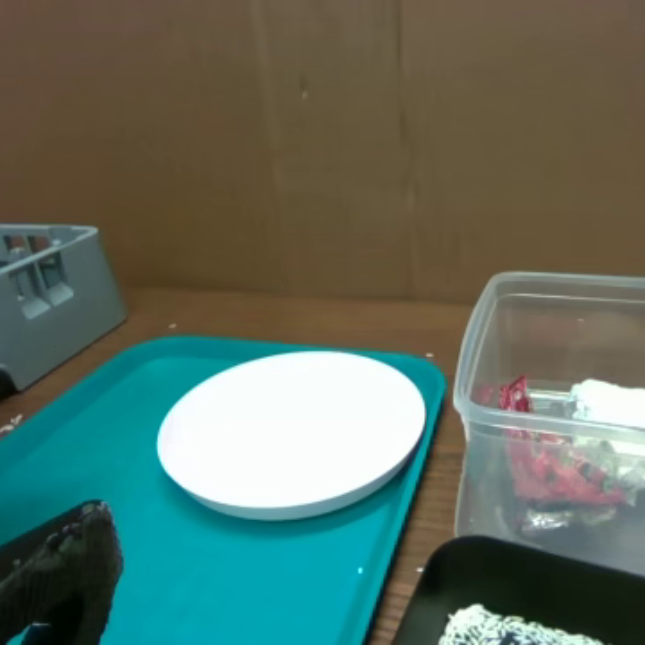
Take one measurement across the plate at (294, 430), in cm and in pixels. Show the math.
Real size ~ 18.0 cm
Edges: (158, 455), (426, 417)
Apparent size = sqrt((426 - 158)**2 + (455 - 417)**2) = 271 px
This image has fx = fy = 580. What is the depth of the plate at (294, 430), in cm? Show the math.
Distance from the camera = focal length * real size / apparent size = 580 * 18.0 / 271 = 38.5 cm
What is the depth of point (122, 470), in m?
0.399
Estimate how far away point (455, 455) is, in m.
0.396
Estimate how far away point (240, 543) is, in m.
0.335
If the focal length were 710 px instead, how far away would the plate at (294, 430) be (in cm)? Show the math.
Distance from the camera = focal length * real size / apparent size = 710 * 18.0 / 271 = 47.2 cm
